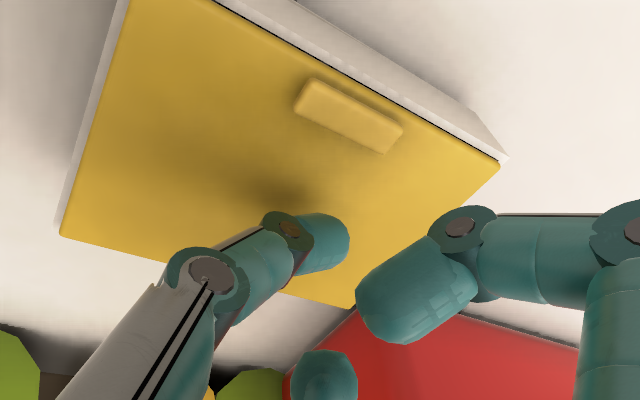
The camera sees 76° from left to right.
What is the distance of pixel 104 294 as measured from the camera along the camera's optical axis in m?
0.25

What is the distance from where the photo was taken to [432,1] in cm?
15.5

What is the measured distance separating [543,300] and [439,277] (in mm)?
21

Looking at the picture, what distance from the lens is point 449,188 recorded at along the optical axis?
15.8 centimetres

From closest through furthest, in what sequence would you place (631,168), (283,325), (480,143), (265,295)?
(265,295) → (480,143) → (631,168) → (283,325)

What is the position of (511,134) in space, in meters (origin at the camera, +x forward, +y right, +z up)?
(0.203, 0.095, 0.033)

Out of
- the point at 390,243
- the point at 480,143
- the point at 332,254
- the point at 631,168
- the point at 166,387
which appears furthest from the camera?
the point at 631,168

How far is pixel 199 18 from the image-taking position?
106 mm

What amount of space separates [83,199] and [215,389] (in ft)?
0.88

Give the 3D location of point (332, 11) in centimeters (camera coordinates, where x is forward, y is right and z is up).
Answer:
(15.3, 0.5, 7.1)

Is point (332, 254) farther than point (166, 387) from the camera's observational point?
Yes

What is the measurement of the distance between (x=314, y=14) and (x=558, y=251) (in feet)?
0.37

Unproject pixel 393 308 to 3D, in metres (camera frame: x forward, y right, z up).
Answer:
(0.090, 0.016, -0.024)

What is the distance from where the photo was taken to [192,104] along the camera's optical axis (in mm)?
122

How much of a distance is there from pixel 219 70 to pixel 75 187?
0.217 feet

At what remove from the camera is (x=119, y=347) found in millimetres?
65

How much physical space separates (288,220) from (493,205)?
0.16 metres

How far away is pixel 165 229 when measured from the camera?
0.507ft

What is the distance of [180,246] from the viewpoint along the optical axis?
16.2 centimetres

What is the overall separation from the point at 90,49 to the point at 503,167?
0.650ft

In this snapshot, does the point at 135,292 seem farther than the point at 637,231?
Yes

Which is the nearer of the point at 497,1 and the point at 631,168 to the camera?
the point at 497,1

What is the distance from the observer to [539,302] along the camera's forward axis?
0.08 metres
